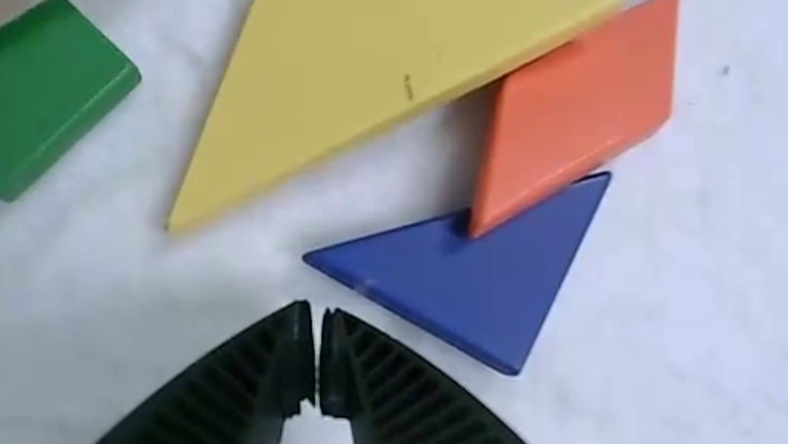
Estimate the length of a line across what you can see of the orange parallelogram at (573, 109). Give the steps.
Actual size ≈ 2.4 cm
Opposite edges: (543, 58), (604, 162)
Apparent size = √((604 - 543)² + (162 - 58)²) = 121 px
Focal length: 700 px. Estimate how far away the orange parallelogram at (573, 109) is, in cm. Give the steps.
Depth = focal length × actual size / apparent size = 700 × 2.4 / 121 = 13.9 cm
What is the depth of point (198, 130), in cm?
14.4
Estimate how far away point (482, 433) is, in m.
0.096
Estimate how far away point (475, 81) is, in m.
0.138
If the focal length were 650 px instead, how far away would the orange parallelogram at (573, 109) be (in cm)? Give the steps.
Depth = focal length × actual size / apparent size = 650 × 2.4 / 121 = 12.9 cm
